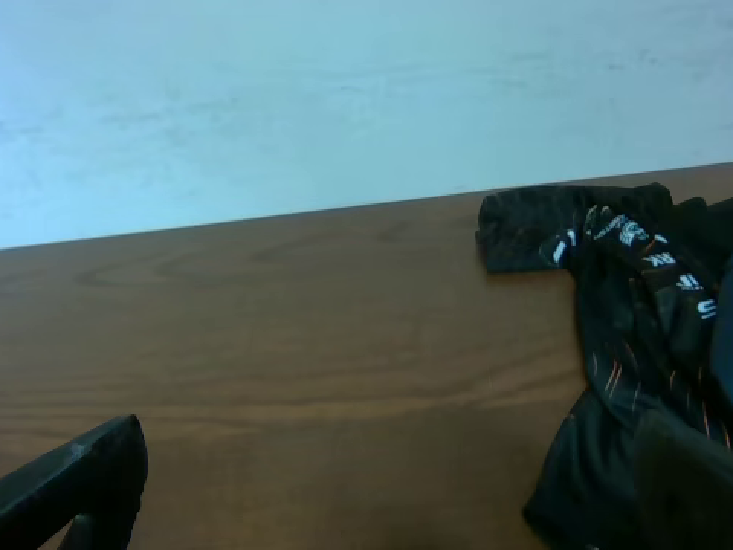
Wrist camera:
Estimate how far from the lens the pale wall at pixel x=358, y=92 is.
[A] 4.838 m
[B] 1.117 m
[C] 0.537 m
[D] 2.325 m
[C]

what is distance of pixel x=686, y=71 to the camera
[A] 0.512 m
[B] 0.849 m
[A]

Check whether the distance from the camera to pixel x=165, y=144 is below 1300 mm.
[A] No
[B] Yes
[B]

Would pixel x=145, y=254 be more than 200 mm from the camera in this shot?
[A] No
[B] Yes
[B]

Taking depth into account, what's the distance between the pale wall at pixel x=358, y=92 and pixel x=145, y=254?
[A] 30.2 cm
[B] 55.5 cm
[A]

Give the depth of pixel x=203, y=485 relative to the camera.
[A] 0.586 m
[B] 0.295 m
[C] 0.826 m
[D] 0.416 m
[B]

